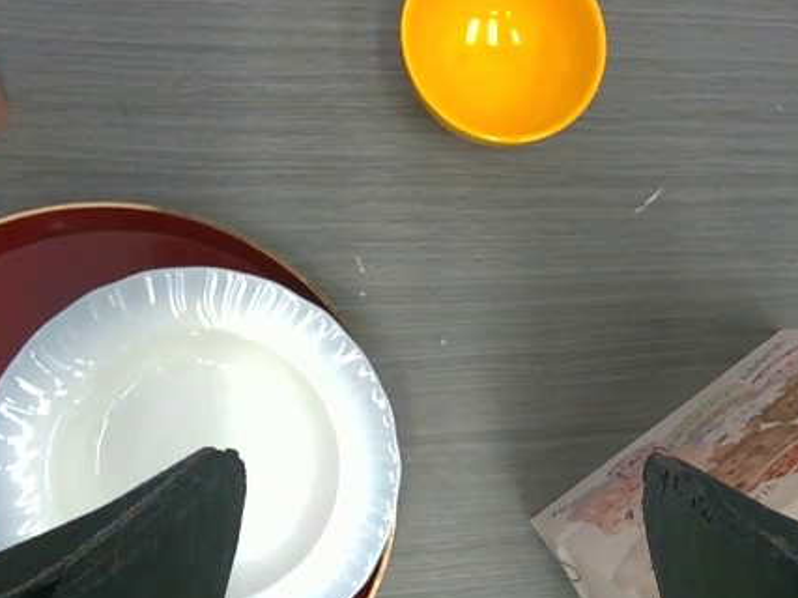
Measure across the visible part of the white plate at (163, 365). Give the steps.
Physical span ≈ 20.7 cm
Edges: (18, 353), (380, 553)
Span in pixels = sqrt((380 - 18)^2 + (553 - 353)^2) = 414 px
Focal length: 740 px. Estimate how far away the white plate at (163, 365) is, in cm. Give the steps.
Depth = focal length * physical span / span in pixels = 740 * 20.7 / 414 = 37.0 cm
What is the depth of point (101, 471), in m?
0.388
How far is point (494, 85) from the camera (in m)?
0.428
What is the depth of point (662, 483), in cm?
13.5
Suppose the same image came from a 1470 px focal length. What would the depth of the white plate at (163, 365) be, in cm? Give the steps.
Depth = focal length * physical span / span in pixels = 1470 * 20.7 / 414 = 73.5 cm
